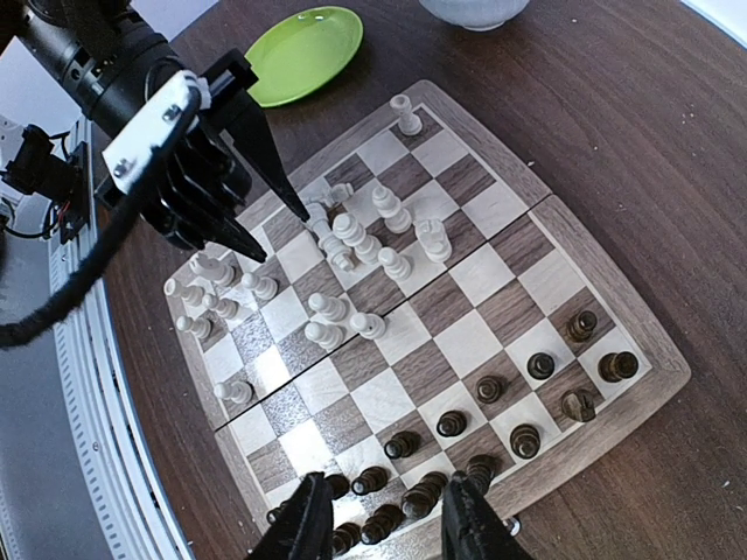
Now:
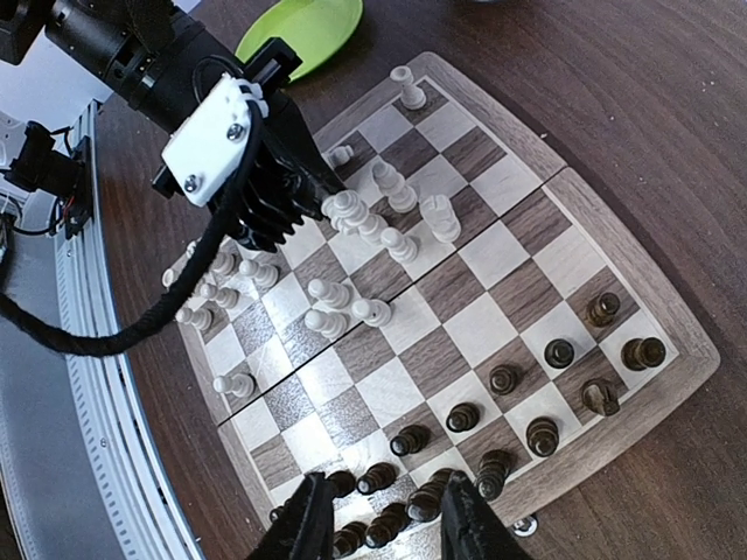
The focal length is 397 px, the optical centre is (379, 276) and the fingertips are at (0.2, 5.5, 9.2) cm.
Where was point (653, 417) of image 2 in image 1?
[627, 424]
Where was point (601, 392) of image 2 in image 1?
[579, 401]
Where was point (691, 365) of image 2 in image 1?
[663, 378]
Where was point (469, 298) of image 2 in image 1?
[458, 314]
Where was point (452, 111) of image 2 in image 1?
[446, 138]
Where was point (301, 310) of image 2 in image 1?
[299, 322]
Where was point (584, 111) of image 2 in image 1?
[569, 141]
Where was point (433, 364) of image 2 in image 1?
[424, 375]
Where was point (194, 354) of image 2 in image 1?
[192, 361]
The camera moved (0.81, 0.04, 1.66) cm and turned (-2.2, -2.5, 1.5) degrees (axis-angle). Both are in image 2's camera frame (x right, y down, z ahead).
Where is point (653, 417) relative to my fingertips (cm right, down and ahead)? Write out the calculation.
Same point in image 1: (627, 424)
Lens distortion: significant, but it mostly cancels in the depth
With the camera's turn undone = (627, 424) rotated by (2.2, 2.5, -1.5) degrees = (652, 404)
Shift in y = 404 − 417 = -13 px
Pixels from centre = 404 − 276 = 128 px
Depth = (focal length × move down − pixels from centre × move ahead) ÷ shift = (397 × 0.04 − 128 × 1.66) ÷ (-13) = (15.88 − 212.48) ÷ (-13) = -196.6 ÷ (-13) = 15.1 cm
Right of the camera ≈ 13.1 cm
Down from the camera ≈ 6.8 cm
Offset = (right, down, depth) − fingertips = (13.1, 6.8, 15.1) − (0.2, 5.5, 9.2) = (12.9, 1.3, 5.9) cm
Is that point where the fingertips would close? no
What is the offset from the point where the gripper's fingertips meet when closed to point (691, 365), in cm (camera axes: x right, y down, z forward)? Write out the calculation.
Same point in image 1: (663, 378)
Lens distortion: too large to triangulate
Estimated depth ≈ 15.8 cm
Right of the camera ≈ 16.2 cm
Down from the camera ≈ 4.6 cm
Offset = (right, down, depth) − fingertips = (16.2, 4.6, 15.8) − (0.2, 5.5, 9.2) = (16.0, -0.9, 6.6) cm
Is that point where the fingertips would close? no
